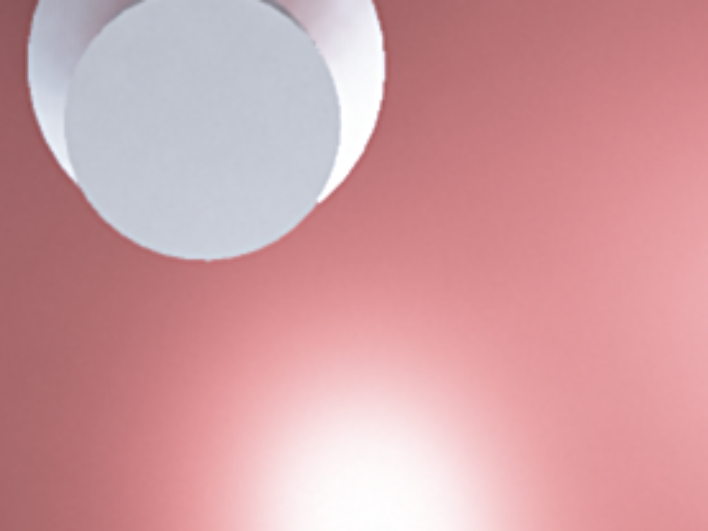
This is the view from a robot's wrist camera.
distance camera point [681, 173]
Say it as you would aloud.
two hundred forty-five millimetres
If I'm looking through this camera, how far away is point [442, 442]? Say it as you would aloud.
two hundred sixty-two millimetres
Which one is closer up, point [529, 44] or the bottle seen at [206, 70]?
the bottle seen at [206, 70]
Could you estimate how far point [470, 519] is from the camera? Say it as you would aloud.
two hundred seventy-two millimetres
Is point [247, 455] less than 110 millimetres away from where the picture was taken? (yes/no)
no
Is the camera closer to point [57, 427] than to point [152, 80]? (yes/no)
no
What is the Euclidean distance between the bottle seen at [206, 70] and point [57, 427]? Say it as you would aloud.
one hundred sixty-four millimetres
